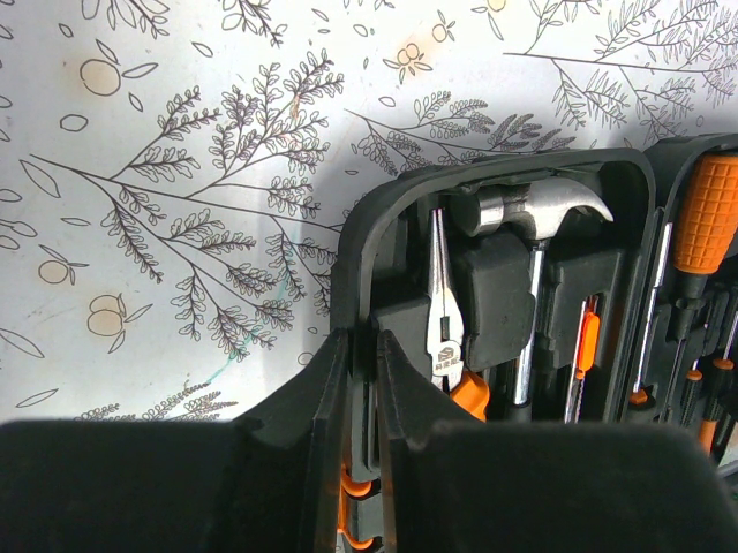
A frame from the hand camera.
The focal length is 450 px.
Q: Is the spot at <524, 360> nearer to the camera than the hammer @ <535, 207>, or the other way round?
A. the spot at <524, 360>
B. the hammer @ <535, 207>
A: B
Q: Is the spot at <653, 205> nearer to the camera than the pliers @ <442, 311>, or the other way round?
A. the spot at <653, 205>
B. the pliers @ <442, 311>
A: B
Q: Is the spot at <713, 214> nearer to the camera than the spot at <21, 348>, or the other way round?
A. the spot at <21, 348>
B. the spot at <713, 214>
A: A
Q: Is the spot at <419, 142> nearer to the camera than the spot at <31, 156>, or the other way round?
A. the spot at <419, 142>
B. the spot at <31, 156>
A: B
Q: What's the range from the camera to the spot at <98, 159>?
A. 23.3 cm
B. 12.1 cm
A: B
